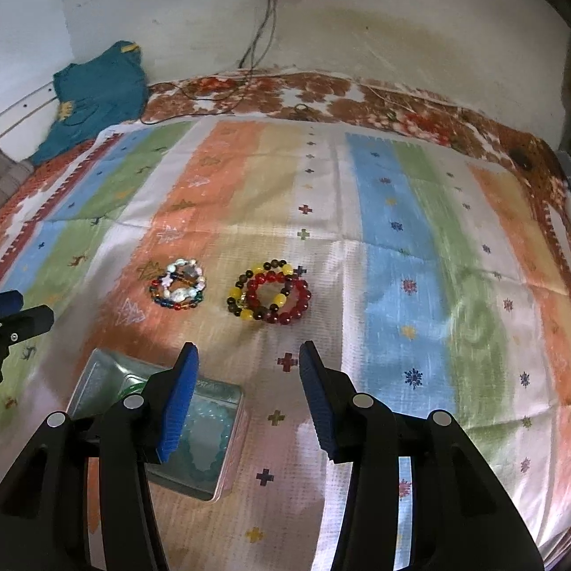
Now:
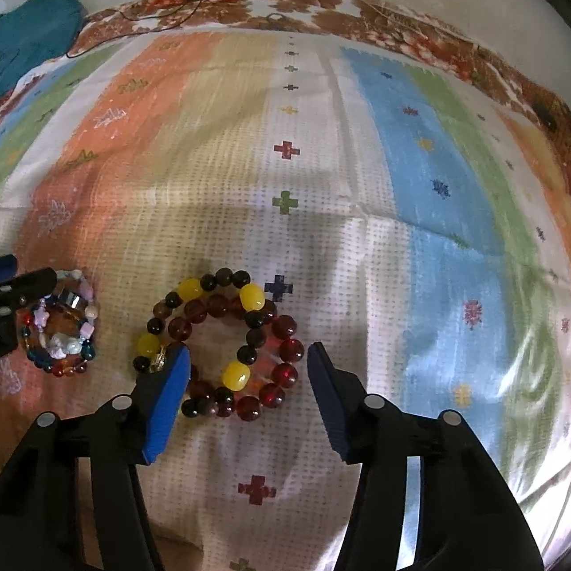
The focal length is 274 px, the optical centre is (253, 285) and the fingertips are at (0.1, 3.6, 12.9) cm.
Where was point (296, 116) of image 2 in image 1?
[311, 190]
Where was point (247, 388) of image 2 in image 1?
[284, 307]
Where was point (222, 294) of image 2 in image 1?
[273, 271]
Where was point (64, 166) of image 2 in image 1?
[172, 206]
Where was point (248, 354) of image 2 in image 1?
[285, 290]
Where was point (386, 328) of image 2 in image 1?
[353, 290]
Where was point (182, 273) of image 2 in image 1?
[253, 264]
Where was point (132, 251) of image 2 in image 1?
[225, 253]
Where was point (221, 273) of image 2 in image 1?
[273, 261]
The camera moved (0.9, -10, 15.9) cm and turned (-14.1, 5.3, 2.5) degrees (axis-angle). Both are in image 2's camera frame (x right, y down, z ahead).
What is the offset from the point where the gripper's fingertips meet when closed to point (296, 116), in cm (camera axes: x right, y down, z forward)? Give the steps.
In image 1: (311, 190)
Lens distortion: large, but it mostly cancels out here
Without the rotation = (311, 190) rotated by (14.1, -5.3, -2.5) degrees = (284, 106)
Disparity in x = 284 - 296 = -12 px
Pixels from centre = 284 - 253 = 31 px
Depth = (focal length * move right - pixels from centre * move ahead) / disparity = (274 * 0.9 - 31 * 15.9) / (-12) = (246.6 - 492.9) / (-12) = -246.3 / (-12) = 20.5 cm
Right of the camera ≈ 3.8 cm
Down from the camera ≈ -14.8 cm
Offset = (right, down, depth) - fingertips = (3.8, -14.8, 20.5) - (0.1, 3.6, 12.9) = (3.7, -18.4, 7.6) cm
Would closing now pinch that exact spot? no
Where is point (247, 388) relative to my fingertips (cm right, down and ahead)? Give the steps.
In image 1: (284, 307)
Lens distortion: small
Without the rotation = (284, 307) rotated by (14.1, -5.3, -2.5) degrees = (258, 238)
Disparity in y = 238 - 388 = -150 px
Pixels from centre = 238 - 285 = -47 px
Depth = (focal length * move down - pixels from centre * move ahead) / disparity = (274 * (-10) - (-47) * 15.9) / (-150) = (-2740 - (-747.3)) / (-150) = -1992.7 / (-150) = 13.3 cm
Right of the camera ≈ -0.3 cm
Down from the camera ≈ 5.3 cm
Offset = (right, down, depth) - fingertips = (-0.3, 5.3, 13.3) - (0.1, 3.6, 12.9) = (-0.4, 1.7, 0.4) cm
Would closing now pinch that exact spot? maybe
